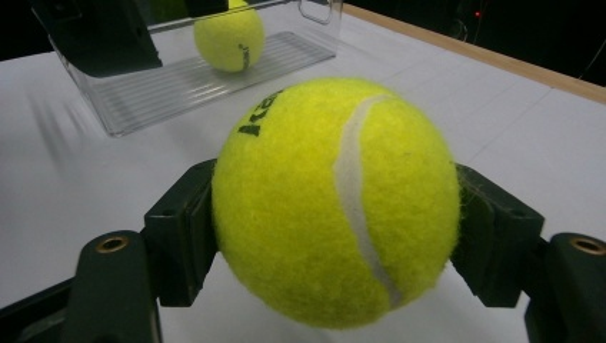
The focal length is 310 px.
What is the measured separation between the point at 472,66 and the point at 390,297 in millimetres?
352

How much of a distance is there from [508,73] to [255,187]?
0.368 m

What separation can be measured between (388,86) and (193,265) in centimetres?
27.6

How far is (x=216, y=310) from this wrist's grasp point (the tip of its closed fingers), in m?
0.081

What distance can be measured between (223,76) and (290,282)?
251 millimetres

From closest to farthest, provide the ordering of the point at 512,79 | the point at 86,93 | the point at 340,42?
the point at 86,93 < the point at 512,79 < the point at 340,42

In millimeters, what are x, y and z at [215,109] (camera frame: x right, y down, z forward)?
(-74, -54, 265)

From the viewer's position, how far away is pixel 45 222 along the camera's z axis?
0.177 metres

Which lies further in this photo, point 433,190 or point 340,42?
point 340,42

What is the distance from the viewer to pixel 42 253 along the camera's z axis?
0.533 feet

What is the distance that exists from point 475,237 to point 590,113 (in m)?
0.300

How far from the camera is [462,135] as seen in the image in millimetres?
249

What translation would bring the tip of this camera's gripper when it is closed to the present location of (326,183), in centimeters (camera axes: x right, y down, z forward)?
(-0.4, -0.6, -5.1)

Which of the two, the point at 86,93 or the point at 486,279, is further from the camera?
the point at 86,93

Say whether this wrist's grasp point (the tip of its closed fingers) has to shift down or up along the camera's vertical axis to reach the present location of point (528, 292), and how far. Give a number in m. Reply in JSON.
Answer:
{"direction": "down", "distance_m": 0.019}

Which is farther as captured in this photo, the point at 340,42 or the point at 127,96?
the point at 340,42

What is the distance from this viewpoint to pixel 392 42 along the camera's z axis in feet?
1.270

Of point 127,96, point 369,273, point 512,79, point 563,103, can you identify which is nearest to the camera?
point 369,273

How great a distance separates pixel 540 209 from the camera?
194 mm

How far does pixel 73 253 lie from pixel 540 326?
0.648ft

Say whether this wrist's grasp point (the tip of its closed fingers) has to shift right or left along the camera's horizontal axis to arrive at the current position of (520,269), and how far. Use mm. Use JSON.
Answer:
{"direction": "right", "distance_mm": 42}

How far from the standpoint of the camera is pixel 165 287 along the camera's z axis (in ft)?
0.238

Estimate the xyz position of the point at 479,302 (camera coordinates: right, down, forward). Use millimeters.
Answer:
(87, 63, 150)

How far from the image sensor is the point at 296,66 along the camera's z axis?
1.070 feet

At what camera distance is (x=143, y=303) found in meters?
0.051

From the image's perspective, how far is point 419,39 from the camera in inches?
16.24

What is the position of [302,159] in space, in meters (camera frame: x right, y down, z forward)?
(0.000, -0.003, 0.063)
